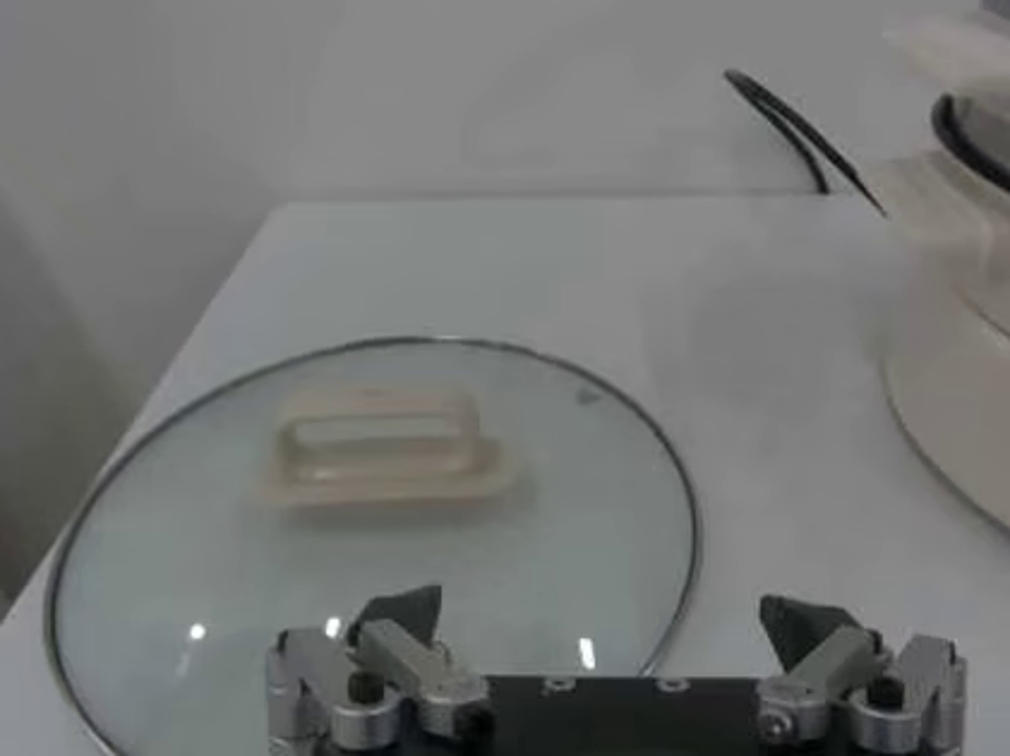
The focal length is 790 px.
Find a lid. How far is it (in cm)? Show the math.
Location: (394, 466)
Edges: (61, 680), (663, 435)
Span in pixels = √((663 − 61)² + (680 − 435)²) = 650 px
Actual span ≈ 28.0 cm
Distance = focal length × actual span / span in pixels = 790 × 28.0 / 650 = 34.0 cm
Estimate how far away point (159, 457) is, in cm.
39.1
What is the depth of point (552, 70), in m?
0.595
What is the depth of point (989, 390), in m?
0.341
